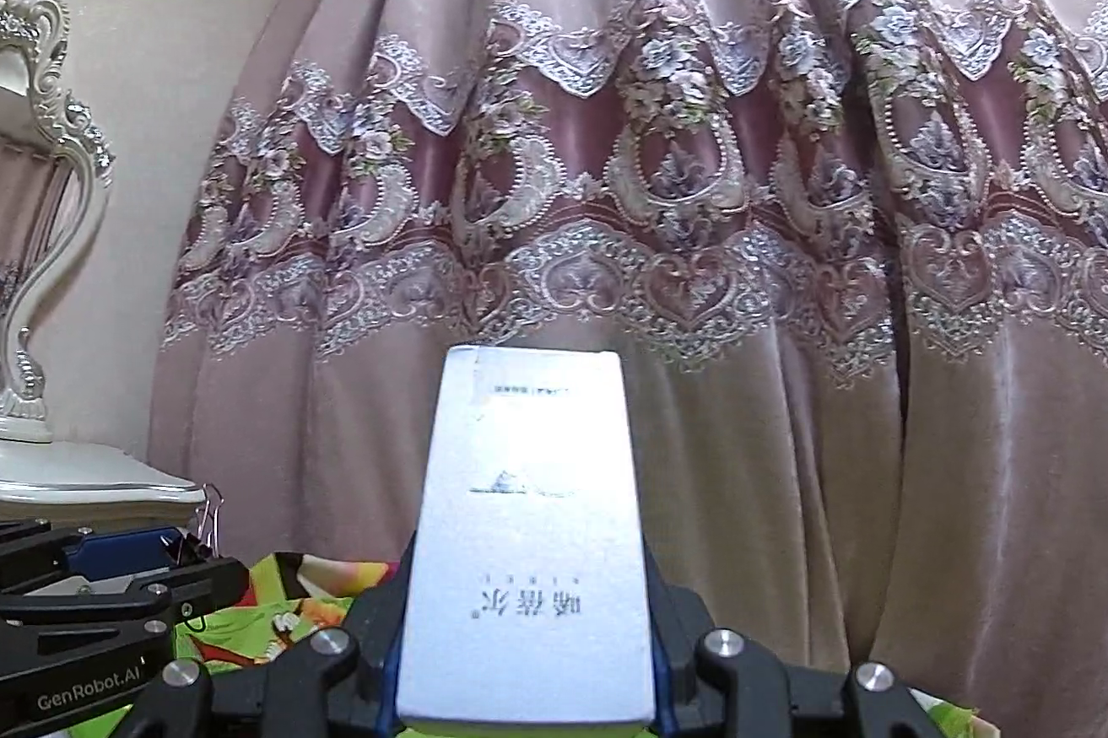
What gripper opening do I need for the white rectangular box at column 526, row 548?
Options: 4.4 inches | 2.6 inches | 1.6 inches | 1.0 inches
1.6 inches
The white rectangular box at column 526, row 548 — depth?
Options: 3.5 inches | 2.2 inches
3.5 inches
